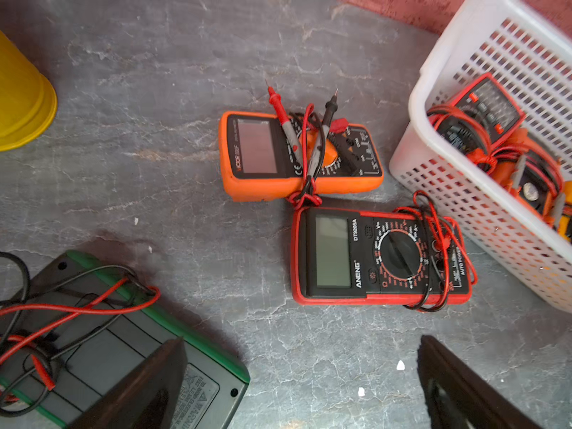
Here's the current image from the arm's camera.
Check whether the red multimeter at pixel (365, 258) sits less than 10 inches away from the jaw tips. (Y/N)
Y
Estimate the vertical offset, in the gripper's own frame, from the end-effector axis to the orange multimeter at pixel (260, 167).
up 0.9 inches
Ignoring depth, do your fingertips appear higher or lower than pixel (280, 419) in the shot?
higher
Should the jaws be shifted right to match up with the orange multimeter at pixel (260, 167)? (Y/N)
N
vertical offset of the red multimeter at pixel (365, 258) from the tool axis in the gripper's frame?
down 2.1 inches
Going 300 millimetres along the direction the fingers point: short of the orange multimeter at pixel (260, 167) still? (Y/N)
N
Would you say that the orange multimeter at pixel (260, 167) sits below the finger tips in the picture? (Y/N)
N
